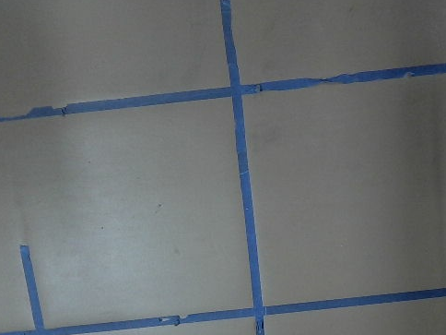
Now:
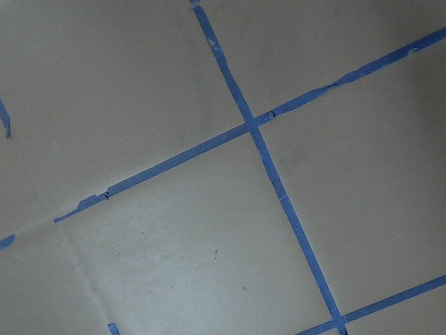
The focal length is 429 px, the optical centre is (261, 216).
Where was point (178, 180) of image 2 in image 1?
[144, 120]
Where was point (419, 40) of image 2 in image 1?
[418, 66]
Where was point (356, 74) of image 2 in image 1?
[350, 77]
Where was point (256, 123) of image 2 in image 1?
[241, 91]
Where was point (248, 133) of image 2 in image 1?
[230, 98]
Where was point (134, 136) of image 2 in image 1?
[113, 60]
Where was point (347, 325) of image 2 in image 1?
[266, 317]
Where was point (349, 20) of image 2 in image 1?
[361, 24]
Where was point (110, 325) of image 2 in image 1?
[22, 247]
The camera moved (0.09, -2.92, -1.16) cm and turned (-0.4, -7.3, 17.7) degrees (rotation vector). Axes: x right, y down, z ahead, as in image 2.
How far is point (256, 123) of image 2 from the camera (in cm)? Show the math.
Match in image 1: (241, 91)
Lens distortion: small
Corrected for the turn = (241, 91) rotated by (0.4, 7.3, -17.7) degrees = (257, 92)
Parallax in y = 92 - 123 = -31 px
Pixels from centre = 92 - 216 = -124 px
Depth = (focal length * move down - pixels from centre * move ahead) / parallax = (429 * (-2.92) - (-124) * (-1.16)) / (-31) = (-1252.68 - 143.84) / (-31) = -1396.52 / (-31) = 45.0 cm
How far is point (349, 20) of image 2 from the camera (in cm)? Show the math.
Match in image 1: (361, 24)
Lens distortion: small
Corrected for the turn = (361, 24) rotated by (0.4, 7.3, -17.7) degrees = (353, -16)
Parallax in y = -16 - 20 = -36 px
Pixels from centre = -16 - 216 = -232 px
Depth = (focal length * move down - pixels from centre * move ahead) / parallax = (429 * (-2.92) - (-232) * (-1.16)) / (-36) = (-1252.68 - 269.12) / (-36) = -1521.8 / (-36) = 42.3 cm
